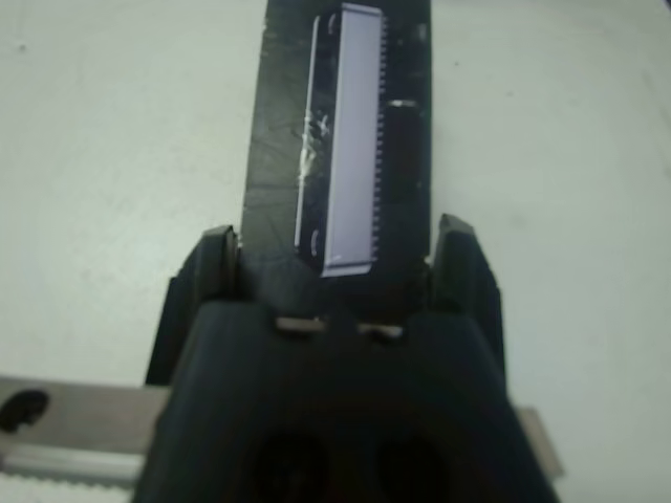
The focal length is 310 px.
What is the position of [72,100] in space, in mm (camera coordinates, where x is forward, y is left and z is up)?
(137, 110, 69)

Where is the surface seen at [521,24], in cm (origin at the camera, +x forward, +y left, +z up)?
(17.9, -12.1, 13.5)

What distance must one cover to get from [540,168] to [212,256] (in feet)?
0.477

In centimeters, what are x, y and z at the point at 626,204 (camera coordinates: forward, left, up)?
(13.4, -13.7, 2.1)

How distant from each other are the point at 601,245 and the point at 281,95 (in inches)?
5.52

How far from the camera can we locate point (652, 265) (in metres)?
0.124

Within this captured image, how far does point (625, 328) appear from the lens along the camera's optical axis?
0.370ft

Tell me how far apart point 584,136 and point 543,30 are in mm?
81

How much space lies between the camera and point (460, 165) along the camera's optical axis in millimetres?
137

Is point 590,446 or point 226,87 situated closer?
point 590,446

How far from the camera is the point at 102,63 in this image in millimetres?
146

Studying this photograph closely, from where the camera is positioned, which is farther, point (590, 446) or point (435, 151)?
point (435, 151)

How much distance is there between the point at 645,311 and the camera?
0.380 ft

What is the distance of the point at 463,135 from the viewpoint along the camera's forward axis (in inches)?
5.63

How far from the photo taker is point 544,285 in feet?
0.385

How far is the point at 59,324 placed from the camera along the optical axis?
0.334 feet

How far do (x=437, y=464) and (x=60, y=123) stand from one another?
0.582 feet

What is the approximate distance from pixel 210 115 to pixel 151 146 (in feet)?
0.093

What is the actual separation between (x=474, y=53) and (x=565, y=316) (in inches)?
5.56

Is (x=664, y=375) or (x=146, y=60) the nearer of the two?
(x=664, y=375)

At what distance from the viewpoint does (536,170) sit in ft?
0.453
